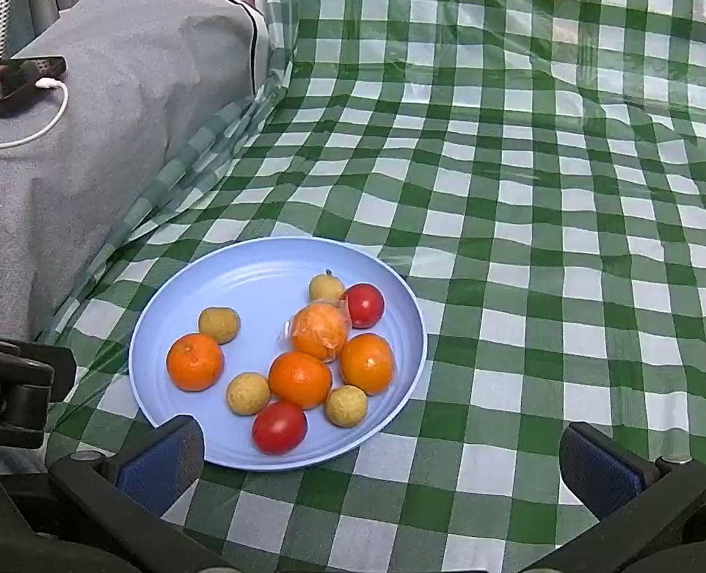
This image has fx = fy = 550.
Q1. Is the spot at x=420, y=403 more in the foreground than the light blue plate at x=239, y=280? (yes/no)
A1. yes

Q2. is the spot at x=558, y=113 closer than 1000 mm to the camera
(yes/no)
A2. yes

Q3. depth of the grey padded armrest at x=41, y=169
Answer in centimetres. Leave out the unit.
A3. 36

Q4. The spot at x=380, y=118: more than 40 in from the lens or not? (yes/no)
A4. no

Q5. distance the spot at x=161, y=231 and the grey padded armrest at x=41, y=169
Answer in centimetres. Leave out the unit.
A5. 14

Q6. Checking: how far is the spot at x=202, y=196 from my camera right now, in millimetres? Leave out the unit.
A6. 517

